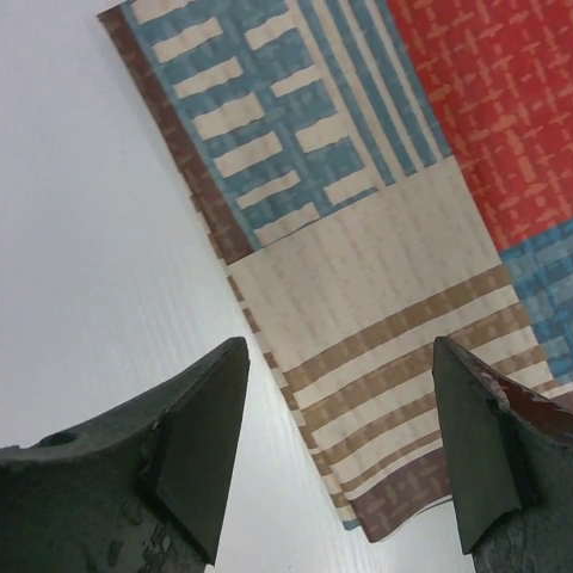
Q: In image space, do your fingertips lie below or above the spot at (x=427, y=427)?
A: above
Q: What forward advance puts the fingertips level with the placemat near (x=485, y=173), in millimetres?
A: around 113 mm
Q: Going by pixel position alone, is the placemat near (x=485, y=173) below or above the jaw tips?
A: above
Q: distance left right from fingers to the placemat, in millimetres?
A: 74 mm right
